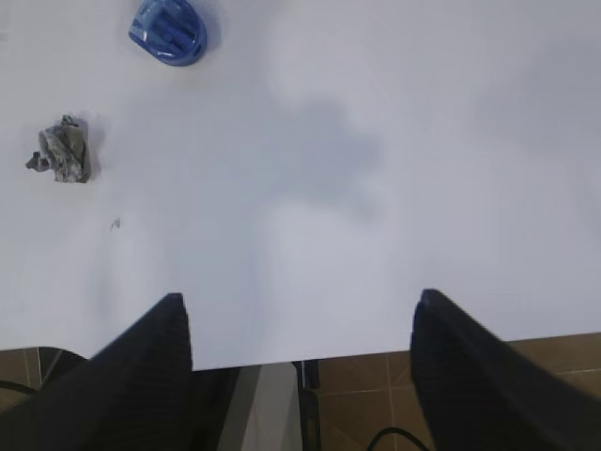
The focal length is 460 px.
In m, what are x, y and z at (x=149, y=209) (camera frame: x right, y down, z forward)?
(-0.095, 0.001, 0.286)

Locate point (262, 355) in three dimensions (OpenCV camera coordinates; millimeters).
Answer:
(-25, 93, 291)

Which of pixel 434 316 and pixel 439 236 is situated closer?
pixel 434 316

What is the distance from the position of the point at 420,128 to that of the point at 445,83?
30 mm

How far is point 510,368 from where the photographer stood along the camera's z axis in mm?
81

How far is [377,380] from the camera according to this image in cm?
106.2

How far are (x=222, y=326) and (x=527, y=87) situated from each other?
0.770ft

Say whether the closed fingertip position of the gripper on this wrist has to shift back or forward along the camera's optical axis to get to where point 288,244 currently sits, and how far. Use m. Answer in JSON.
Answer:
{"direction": "forward", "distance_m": 0.164}

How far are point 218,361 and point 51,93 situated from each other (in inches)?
7.65

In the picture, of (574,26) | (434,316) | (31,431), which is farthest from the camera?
(574,26)

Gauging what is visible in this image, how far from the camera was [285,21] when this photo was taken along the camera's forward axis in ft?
0.906

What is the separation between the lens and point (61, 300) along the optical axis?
29.2 centimetres

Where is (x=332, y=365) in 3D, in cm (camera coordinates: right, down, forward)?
(6.9, 36.3, 106.0)

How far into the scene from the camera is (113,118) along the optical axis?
283 millimetres

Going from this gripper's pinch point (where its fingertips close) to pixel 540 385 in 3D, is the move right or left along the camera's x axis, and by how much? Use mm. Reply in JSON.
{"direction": "right", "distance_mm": 40}

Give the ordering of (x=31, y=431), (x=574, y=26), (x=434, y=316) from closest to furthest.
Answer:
(x=31, y=431), (x=434, y=316), (x=574, y=26)

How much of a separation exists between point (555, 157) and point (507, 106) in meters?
0.042

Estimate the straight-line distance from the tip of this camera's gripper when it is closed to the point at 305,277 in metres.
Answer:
0.167

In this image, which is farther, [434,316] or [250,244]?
[250,244]

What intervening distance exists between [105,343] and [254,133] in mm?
162

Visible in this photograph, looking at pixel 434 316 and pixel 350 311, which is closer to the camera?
pixel 434 316

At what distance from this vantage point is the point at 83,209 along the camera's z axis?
11.32 inches

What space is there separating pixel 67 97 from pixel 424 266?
0.242 m

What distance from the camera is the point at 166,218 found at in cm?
28.7

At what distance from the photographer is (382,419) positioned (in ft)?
3.504

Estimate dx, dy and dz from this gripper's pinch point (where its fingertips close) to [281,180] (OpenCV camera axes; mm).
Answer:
(-12, -42, 162)

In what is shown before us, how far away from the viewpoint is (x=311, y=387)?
3.278 feet
